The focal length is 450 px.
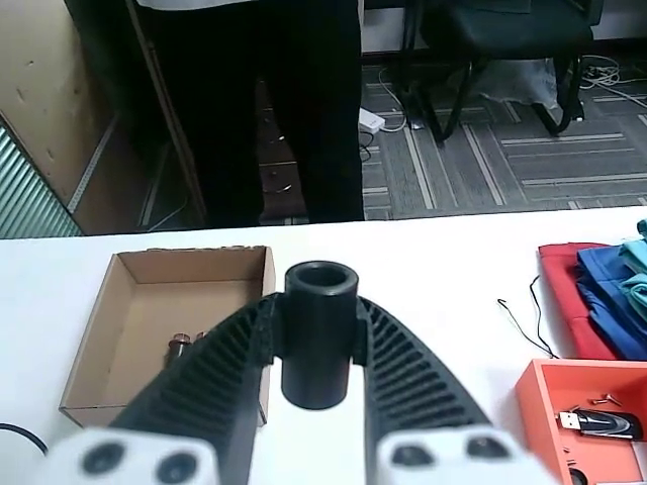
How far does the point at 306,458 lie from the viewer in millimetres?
356

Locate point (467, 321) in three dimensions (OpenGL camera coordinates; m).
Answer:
(0.126, -0.074, -0.428)

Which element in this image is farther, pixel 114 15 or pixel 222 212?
pixel 114 15

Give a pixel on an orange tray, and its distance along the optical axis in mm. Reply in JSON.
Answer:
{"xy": [546, 405], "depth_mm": 327}

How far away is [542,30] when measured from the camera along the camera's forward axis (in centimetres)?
138.0

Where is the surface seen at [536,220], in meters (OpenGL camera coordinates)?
(0.226, 0.024, -0.507)

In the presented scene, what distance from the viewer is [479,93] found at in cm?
178.6

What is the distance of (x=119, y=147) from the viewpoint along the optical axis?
1502 mm

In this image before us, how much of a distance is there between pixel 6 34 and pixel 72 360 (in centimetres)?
98.2

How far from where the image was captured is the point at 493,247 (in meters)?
0.486

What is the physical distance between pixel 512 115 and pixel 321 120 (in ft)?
3.675

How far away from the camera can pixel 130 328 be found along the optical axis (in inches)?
17.23

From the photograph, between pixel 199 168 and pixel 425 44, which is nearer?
pixel 199 168

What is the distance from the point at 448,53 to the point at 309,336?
1604 millimetres

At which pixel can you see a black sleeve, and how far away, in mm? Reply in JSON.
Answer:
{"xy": [320, 349], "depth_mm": 140}

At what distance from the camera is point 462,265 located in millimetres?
472

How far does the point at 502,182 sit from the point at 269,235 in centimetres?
117.7

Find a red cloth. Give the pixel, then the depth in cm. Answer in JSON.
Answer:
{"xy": [561, 293], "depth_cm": 43.0}

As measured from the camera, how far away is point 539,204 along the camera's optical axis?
1.419 m

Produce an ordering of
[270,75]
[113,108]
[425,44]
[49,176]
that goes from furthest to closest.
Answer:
[425,44]
[113,108]
[49,176]
[270,75]
